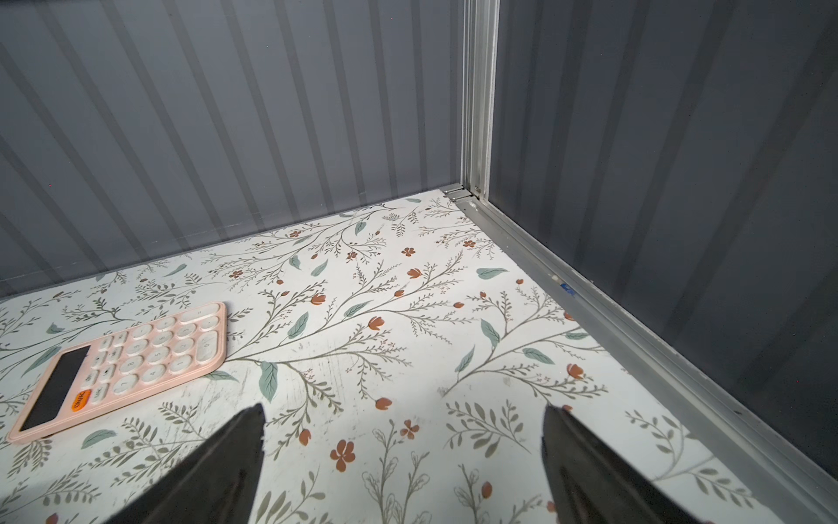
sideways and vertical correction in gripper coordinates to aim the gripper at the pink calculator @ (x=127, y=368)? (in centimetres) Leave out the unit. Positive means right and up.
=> [-23.7, -10.1]
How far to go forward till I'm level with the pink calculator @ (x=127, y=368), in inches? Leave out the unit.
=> 4.6
